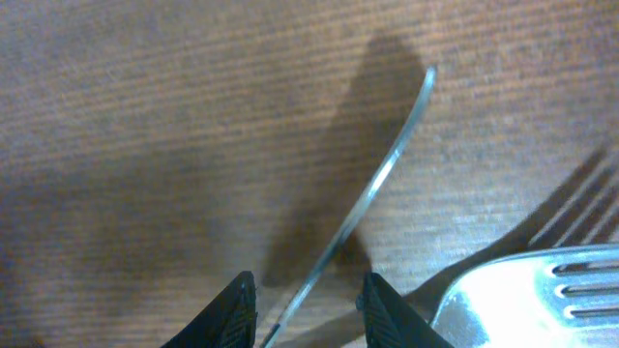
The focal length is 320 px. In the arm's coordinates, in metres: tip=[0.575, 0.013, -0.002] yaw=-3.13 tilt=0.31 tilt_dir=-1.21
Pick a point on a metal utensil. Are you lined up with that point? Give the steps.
Metal utensil: at (534, 300)
Going straight down, the gripper lands at: (307, 280)
Error right in the picture ≈ 0.066 m
Error up in the picture ≈ -0.001 m
Picture right, in the arm's axes = (cos(yaw), sin(yaw)) = (cos(-3.13), sin(-3.13)) = (-1.000, -0.012)
Picture up, in the arm's axes = (-sin(yaw), cos(yaw)) = (0.012, -1.000)
Move = error right * picture right + error up * picture up = 0.066 * (-1.000, -0.012) + (-0.001) * (0.012, -1.000) = (-0.066, 0.000) m
Target = tip + move = (0.575, 0.013) + (-0.066, 0.000) = (0.509, 0.013) m
Distance to move = sqrt((-0.066)^2 + 0.000^2) = 0.066 m
Lined up (within 0.02 m)? 0.066 >= 0.02, so no
